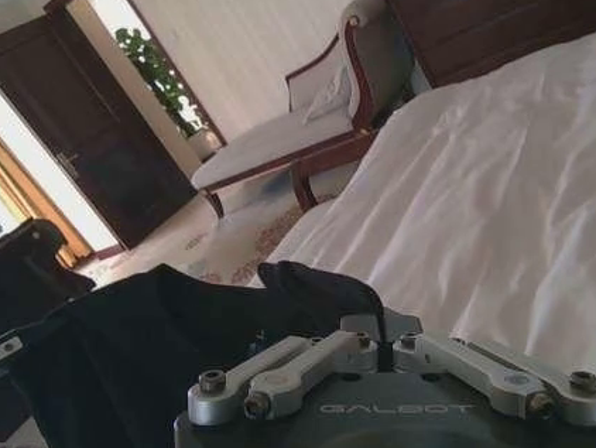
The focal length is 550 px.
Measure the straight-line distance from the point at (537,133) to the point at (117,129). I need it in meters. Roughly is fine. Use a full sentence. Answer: The real-world distance between the point at (537,133) and the point at (117,129) is approximately 4.6 metres.
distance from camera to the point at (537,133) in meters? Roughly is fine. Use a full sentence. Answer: The range from the camera to the point at (537,133) is 1.0 metres.
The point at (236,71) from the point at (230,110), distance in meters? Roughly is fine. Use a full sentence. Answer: Measured in 3D, the distance from the point at (236,71) to the point at (230,110) is 0.4 metres.
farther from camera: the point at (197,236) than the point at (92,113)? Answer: no
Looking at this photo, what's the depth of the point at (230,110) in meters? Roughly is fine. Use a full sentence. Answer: The distance from the camera to the point at (230,110) is 4.5 metres.
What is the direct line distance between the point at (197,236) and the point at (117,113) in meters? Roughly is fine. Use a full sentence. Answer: The actual distance between the point at (197,236) and the point at (117,113) is close to 1.6 metres.
